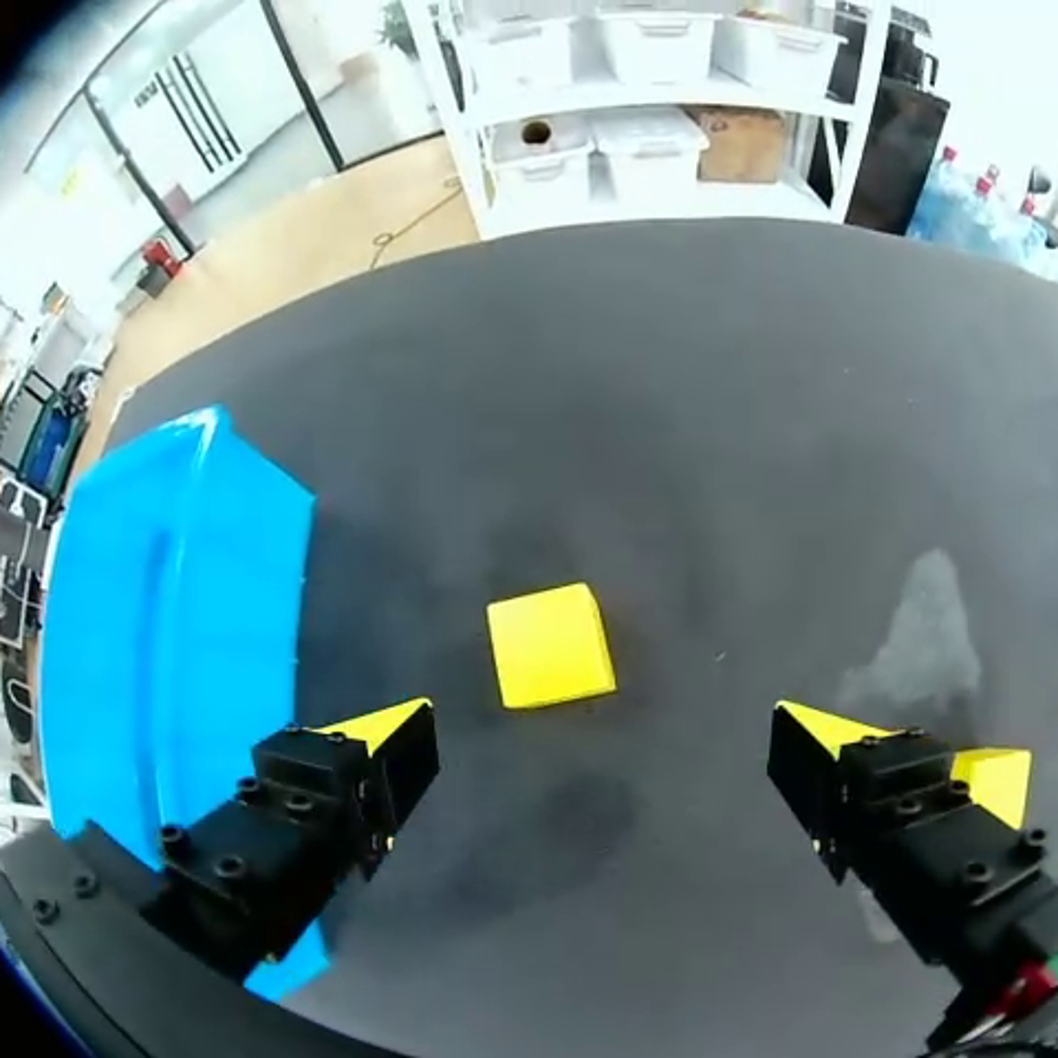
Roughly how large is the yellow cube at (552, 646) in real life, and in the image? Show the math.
True size ≈ 3.1 cm
Edges: (495, 660), (605, 635)
Size in pixels = √((605 - 495)² + (660 - 635)²) = 113 px
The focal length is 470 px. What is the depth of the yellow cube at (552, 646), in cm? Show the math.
Depth = focal length · true size / size in pixels = 470 · 3.1 / 113 = 12.9 cm
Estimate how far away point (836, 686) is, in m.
0.139
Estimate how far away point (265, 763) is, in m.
0.060
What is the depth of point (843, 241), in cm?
21.5
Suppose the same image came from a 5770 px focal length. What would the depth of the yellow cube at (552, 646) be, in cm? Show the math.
Depth = focal length · true size / size in pixels = 5770 · 3.1 / 113 = 158.3 cm
